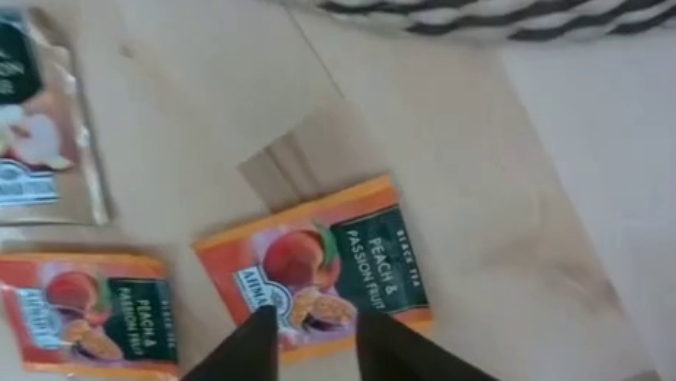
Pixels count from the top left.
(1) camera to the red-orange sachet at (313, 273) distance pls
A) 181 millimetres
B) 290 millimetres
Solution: A
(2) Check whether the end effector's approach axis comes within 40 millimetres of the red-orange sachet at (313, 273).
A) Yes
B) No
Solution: A
